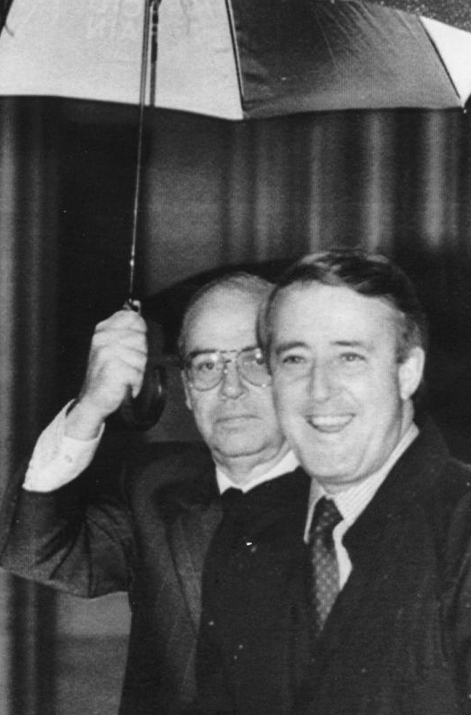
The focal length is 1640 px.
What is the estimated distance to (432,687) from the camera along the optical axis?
12.3 ft

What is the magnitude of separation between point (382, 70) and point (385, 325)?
72 centimetres

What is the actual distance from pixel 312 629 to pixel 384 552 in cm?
27

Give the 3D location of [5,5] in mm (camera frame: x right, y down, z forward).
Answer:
(-589, -901, 4235)

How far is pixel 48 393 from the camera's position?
14.6 feet

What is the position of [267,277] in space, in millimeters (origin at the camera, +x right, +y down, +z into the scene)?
(82, -206, 4221)

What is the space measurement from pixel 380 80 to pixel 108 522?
133 centimetres

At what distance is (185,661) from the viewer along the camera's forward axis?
407cm

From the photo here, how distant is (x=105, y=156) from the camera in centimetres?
447

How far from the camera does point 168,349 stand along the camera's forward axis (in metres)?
4.20

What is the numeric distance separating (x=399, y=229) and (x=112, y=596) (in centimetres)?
125

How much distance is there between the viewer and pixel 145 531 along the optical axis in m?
4.16

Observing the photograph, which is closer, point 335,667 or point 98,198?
point 335,667

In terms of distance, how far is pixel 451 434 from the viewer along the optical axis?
419 cm

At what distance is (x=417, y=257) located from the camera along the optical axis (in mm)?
4359

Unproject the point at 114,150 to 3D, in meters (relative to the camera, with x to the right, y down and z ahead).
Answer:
(-0.33, -0.56, 4.46)

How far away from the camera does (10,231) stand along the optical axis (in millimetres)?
4603

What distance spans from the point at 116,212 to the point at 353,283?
2.76 feet

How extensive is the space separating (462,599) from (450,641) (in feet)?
0.36
